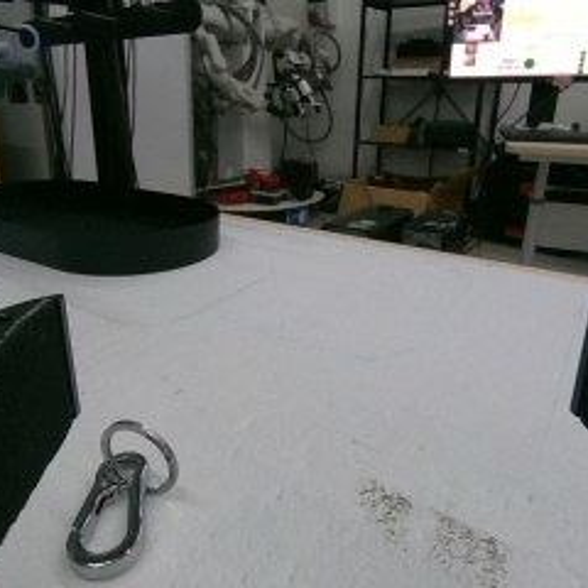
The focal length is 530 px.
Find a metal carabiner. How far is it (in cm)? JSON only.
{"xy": [121, 481], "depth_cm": 18.4}
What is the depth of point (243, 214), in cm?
294.1
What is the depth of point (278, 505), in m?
0.179
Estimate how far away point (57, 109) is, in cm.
199.9
